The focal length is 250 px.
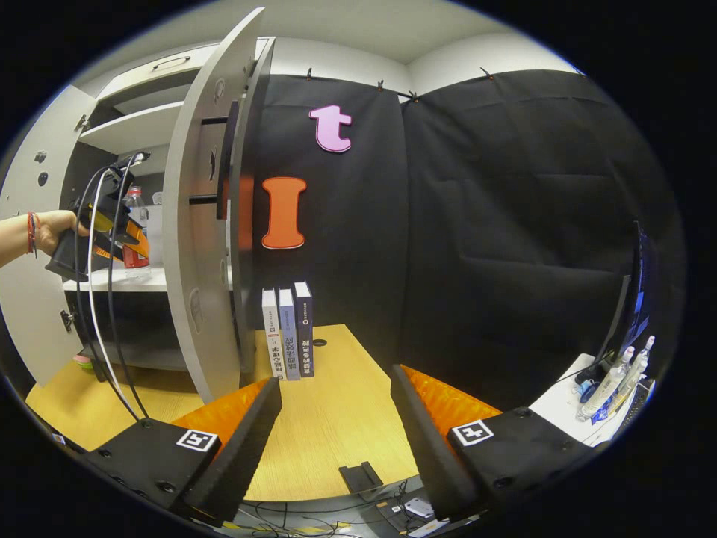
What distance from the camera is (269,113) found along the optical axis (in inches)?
29.02

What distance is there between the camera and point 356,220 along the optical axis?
953 mm

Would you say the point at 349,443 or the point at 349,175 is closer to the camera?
the point at 349,443

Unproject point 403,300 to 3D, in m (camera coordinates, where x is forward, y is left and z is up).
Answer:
(1.087, -0.213, -0.162)

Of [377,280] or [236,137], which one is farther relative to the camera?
[377,280]

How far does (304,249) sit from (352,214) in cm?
25.0

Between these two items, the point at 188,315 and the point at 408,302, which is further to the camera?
the point at 408,302

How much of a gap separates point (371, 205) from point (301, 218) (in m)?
0.301

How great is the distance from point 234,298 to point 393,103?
3.994 feet

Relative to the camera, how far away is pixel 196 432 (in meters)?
0.056

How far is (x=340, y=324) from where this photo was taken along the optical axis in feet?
3.320

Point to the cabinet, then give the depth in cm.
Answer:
[200,249], 21.7 cm

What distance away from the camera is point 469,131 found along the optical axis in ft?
2.485

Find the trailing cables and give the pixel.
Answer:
(110, 301)

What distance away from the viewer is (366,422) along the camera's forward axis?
0.430 metres

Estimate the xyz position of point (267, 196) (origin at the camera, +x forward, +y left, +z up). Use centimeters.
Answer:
(80.3, 33.3, 30.9)

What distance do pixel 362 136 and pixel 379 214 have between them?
1.351ft

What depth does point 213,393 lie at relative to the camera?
7.62 inches

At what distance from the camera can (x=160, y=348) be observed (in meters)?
0.430
